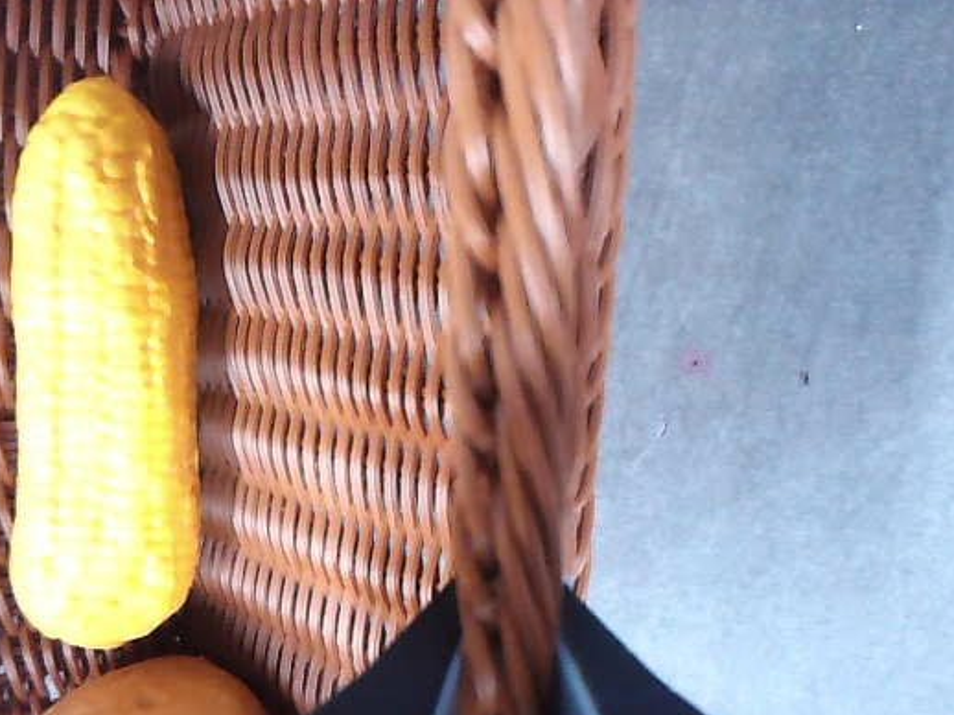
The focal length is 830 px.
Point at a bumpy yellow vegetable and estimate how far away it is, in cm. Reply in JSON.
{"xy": [102, 271], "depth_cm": 19.6}
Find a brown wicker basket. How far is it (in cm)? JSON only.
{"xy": [404, 240], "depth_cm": 17.6}
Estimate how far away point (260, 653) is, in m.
0.223
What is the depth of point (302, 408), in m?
0.200
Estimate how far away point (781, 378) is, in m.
0.289
